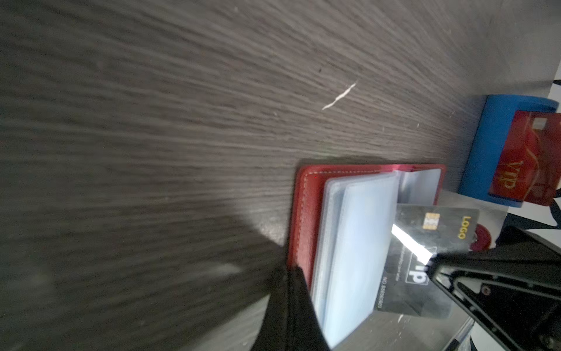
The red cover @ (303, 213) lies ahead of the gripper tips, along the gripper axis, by 8 mm.
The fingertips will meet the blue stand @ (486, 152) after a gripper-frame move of 214 mm right, 11 mm up and 129 mm forward.
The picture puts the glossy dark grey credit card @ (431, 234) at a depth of 124 mm.
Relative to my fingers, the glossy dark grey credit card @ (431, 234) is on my right.
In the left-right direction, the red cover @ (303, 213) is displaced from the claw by 9 mm right.
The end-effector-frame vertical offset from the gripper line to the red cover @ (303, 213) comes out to 33 mm up.
